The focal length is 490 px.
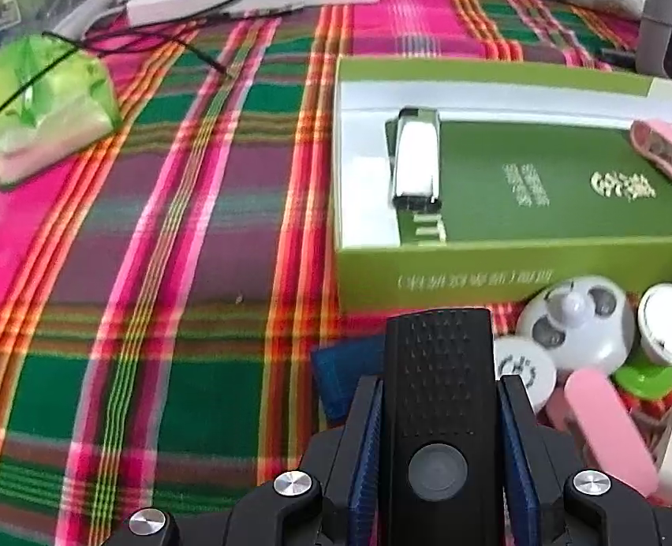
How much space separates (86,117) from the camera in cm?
25.8

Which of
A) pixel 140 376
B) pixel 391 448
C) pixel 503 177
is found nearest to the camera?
pixel 391 448

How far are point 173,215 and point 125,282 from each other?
4.3 centimetres

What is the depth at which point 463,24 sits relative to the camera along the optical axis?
375mm

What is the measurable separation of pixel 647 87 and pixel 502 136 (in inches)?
4.44

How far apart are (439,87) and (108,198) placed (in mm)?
195

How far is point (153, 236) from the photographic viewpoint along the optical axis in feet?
0.720

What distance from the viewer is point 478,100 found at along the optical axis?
26.6 centimetres

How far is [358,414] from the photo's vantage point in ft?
0.335

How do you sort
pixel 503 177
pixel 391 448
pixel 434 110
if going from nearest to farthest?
pixel 391 448
pixel 503 177
pixel 434 110

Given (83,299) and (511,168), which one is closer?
(83,299)

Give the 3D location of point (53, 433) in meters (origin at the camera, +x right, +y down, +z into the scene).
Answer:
(-0.112, 0.060, 0.158)

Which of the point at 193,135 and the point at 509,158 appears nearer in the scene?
the point at 509,158

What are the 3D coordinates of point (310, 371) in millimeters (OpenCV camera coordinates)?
(-10, 34, 170)

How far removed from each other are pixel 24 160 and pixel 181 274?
14.6cm

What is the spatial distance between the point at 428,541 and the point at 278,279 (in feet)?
0.416

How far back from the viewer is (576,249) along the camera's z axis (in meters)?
0.157

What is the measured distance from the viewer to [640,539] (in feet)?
0.181

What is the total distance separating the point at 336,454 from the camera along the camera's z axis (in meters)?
0.090

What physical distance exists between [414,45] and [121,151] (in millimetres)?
217

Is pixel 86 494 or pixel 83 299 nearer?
pixel 86 494

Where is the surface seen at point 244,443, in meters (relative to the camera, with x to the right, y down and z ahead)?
(-0.032, 0.056, 0.155)

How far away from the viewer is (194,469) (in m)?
0.150
